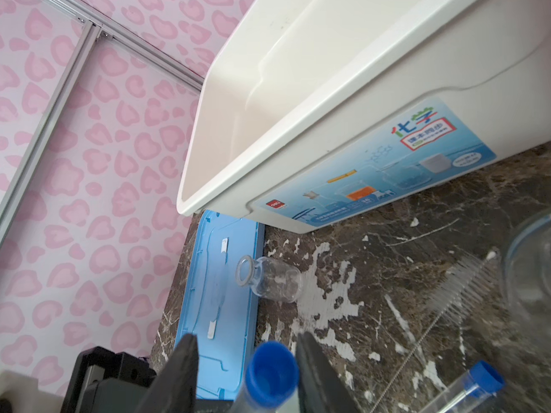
Question: Suppose the planner mirrors the frame horizontally. Which side, right or left, holds the white bin seen at (x=449, y=73)?
Answer: left

Question: Which way should the wrist camera pan, right or left, to bring the white bin seen at (x=449, y=73) to the middle of the image?
Answer: right

